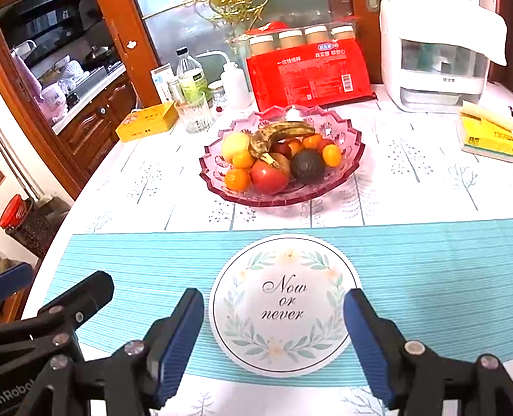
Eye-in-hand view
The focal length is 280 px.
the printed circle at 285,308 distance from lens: 33.9 cm
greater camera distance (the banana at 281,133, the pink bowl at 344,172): The banana
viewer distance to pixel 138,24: 65.2 cm
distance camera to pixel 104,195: 61.1 cm
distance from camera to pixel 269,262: 39.0 cm
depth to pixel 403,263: 33.6 cm
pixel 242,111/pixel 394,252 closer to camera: Pixel 394,252
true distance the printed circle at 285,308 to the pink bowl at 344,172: 20.7 cm
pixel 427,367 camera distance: 6.2 cm
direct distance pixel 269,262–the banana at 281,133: 21.8 cm
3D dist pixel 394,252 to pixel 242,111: 54.0 cm
